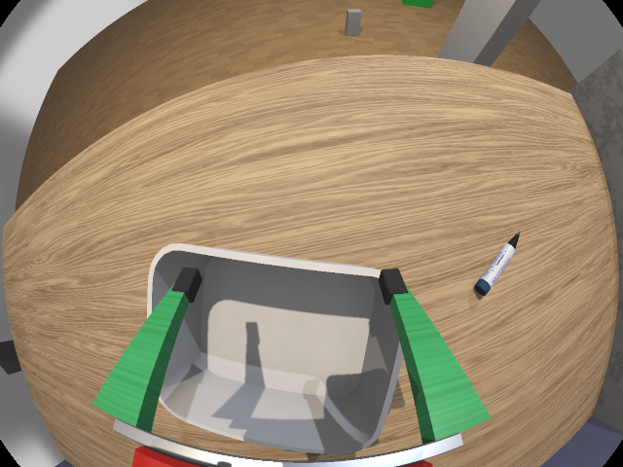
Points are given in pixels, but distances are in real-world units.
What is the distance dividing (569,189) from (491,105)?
0.209 m

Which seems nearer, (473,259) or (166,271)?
(166,271)

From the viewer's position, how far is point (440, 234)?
215mm

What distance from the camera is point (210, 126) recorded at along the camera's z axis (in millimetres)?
240

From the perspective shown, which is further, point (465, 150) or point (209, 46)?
point (209, 46)

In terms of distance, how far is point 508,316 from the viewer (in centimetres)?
20.0

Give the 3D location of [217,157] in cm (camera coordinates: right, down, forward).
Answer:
(-10.5, -8.5, 23.5)

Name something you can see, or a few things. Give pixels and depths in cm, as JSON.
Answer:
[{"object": "marker", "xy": [496, 267], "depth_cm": 19.3}, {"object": "bin", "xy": [279, 349], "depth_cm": 20.7}]

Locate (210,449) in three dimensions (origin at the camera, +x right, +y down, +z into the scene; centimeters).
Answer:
(-13.6, 29.2, 19.6)

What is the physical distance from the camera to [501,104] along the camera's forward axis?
0.754 feet

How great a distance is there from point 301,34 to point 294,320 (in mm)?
1969

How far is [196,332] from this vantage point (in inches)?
7.93

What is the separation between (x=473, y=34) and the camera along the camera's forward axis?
0.655 meters

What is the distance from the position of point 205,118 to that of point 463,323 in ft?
1.262

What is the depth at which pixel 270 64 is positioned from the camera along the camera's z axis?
130.1 cm

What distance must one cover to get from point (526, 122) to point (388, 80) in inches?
9.63

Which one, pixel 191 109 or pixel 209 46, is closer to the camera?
pixel 191 109

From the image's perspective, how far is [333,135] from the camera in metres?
0.231
